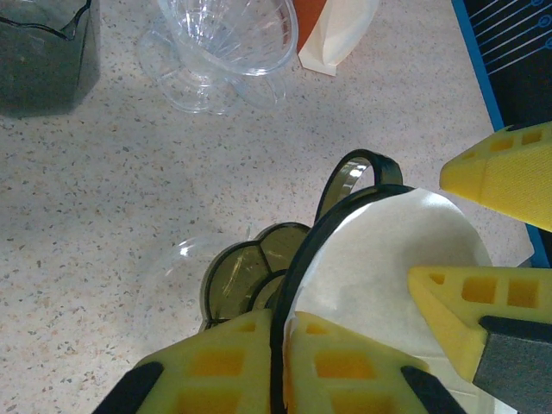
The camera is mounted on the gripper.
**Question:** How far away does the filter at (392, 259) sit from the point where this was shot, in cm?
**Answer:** 12.4 cm

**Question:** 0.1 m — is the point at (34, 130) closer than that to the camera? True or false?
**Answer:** False

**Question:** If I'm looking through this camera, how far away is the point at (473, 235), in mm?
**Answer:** 126 mm

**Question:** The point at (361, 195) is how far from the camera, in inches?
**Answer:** 4.0 in

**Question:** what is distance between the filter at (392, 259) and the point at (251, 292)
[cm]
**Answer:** 6.9 cm

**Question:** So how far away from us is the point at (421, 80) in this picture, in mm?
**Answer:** 479 mm

